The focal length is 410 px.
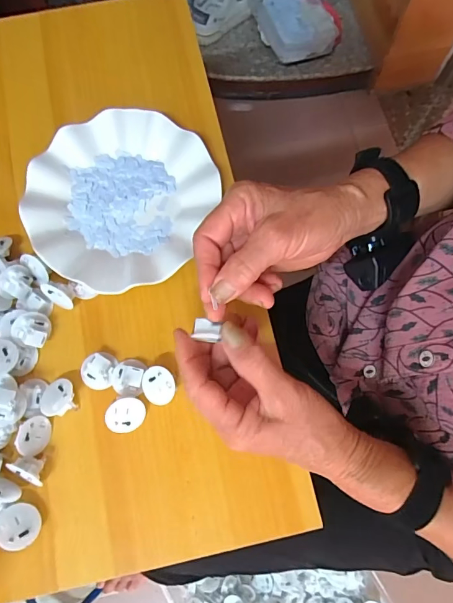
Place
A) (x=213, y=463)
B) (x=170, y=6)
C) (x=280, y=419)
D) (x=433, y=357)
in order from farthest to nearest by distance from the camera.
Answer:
(x=170, y=6) > (x=213, y=463) > (x=433, y=357) > (x=280, y=419)

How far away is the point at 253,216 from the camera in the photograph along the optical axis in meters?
0.291

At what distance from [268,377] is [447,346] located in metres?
0.141

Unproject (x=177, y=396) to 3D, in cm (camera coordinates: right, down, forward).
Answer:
(-4.3, 8.3, 35.4)

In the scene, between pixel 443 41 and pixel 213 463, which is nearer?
pixel 213 463

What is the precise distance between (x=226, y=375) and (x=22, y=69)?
1.393 ft

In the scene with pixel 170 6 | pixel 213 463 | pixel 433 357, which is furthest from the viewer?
pixel 170 6

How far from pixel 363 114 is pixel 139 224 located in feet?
3.001

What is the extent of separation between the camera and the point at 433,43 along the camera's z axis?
0.974 m

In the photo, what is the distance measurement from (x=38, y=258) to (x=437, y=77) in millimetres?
1140

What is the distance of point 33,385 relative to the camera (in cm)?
35.5

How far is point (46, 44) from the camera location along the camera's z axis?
0.483 m

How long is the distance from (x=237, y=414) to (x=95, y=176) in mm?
283

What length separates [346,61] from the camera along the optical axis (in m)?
1.042

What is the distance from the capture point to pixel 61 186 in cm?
40.9

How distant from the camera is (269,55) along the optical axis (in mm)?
1037

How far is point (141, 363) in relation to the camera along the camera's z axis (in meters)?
0.366

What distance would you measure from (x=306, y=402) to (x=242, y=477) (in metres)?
0.114

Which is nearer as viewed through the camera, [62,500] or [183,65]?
[62,500]

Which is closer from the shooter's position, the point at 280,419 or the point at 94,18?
the point at 280,419

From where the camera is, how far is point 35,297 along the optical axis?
1.224 feet

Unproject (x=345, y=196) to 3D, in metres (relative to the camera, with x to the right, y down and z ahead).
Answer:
(0.086, -0.076, 0.300)

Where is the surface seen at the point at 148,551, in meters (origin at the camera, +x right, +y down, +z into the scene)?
(-0.064, 0.203, 0.323)
